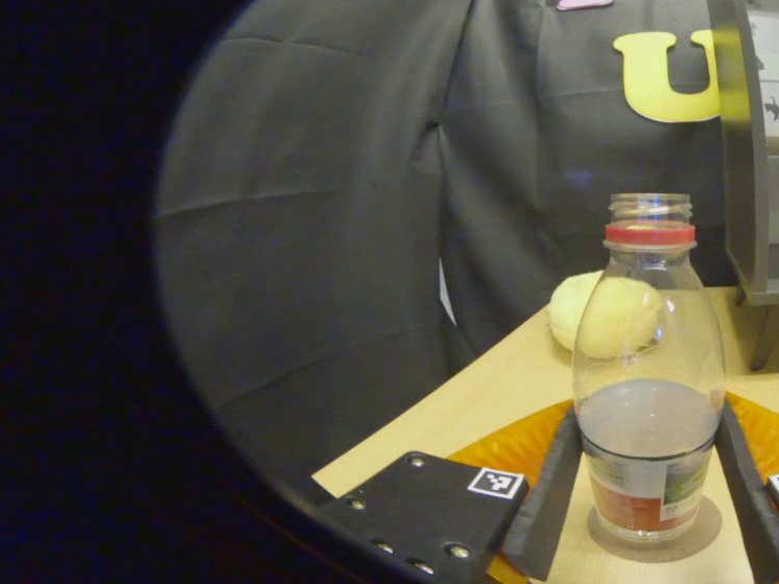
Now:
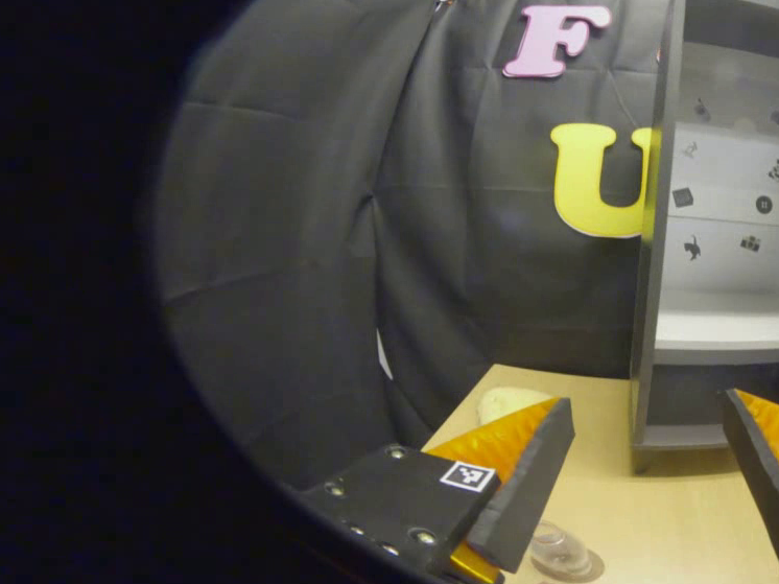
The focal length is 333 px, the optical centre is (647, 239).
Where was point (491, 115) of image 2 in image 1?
[552, 39]
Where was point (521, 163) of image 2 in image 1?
[588, 71]
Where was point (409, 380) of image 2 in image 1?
[471, 315]
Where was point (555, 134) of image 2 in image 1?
[617, 43]
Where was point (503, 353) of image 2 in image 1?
[579, 263]
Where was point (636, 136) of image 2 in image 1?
[695, 36]
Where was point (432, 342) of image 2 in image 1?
[500, 264]
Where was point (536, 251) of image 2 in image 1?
[612, 145]
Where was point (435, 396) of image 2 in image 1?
[497, 327]
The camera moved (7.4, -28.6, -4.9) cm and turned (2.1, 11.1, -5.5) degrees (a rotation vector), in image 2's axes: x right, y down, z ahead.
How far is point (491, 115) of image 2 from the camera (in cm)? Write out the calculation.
Match in image 1: (552, 39)
Lens distortion: too large to triangulate
Depth by eye: about 81.8 cm
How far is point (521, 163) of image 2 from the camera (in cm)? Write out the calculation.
Match in image 1: (588, 71)
Lens distortion: too large to triangulate
Depth by eye: about 83.8 cm
